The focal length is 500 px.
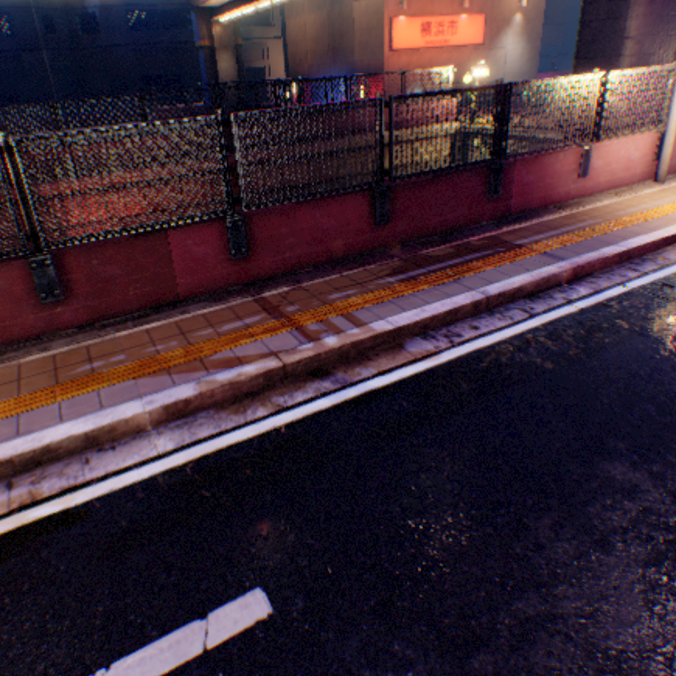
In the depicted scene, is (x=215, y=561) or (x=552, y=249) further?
(x=552, y=249)

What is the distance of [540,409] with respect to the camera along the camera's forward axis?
462 cm

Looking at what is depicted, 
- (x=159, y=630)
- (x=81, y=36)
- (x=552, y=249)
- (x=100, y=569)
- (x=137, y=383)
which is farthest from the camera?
(x=81, y=36)

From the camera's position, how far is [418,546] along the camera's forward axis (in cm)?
344

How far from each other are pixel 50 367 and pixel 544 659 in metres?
4.89

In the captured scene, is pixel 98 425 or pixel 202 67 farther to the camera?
pixel 202 67

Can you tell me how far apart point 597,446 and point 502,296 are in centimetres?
257

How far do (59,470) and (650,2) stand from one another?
14.1 m

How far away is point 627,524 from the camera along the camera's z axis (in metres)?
3.56

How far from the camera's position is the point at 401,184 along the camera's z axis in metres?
7.46

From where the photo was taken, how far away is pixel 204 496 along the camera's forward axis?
151 inches

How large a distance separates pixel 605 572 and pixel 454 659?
1.12 metres

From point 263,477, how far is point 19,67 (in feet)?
155

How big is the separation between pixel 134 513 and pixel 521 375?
3.70 metres

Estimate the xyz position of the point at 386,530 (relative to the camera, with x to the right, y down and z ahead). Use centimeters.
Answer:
(31, 128, 354)

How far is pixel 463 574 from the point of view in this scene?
3262mm

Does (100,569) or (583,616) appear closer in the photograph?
(583,616)

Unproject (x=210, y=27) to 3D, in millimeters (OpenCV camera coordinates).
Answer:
(-9107, -22176, 32876)

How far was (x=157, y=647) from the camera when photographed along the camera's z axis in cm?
289

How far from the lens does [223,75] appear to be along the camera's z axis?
1352 inches

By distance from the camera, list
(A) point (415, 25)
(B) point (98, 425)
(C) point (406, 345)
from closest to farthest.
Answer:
(B) point (98, 425) → (C) point (406, 345) → (A) point (415, 25)

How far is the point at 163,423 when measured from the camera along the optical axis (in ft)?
14.9

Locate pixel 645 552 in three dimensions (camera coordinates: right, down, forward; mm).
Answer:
(1889, 1304, 3382)
